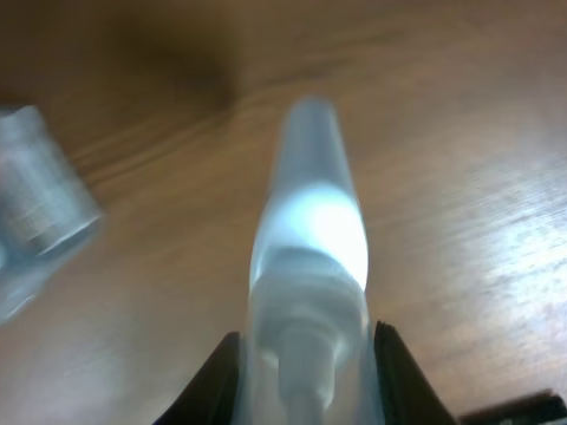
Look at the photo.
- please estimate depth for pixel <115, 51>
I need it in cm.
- 26.7 cm
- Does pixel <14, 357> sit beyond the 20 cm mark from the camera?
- yes
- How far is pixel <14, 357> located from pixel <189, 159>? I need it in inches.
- 10.5 in
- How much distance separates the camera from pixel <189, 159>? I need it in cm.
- 28.6 cm
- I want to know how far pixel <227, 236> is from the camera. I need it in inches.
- 11.9 in
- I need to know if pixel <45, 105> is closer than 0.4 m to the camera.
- yes
